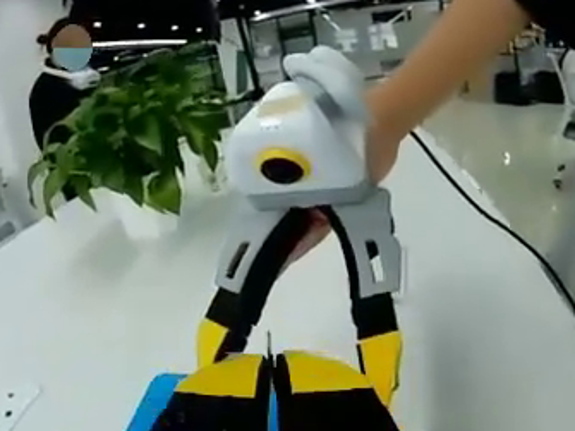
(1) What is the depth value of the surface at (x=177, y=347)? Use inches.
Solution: That's 14.9 in.
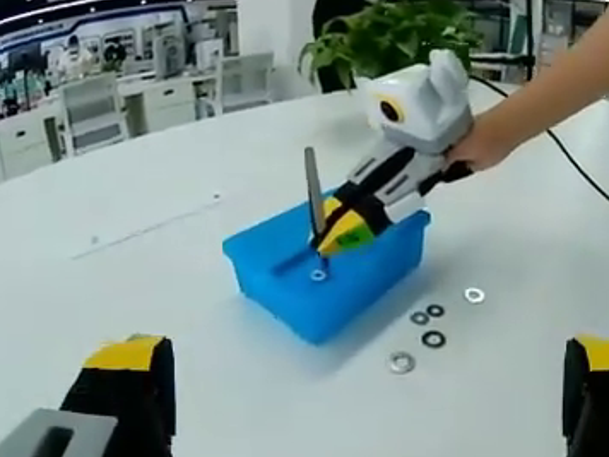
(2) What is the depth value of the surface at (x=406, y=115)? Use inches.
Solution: That's 10.9 in.
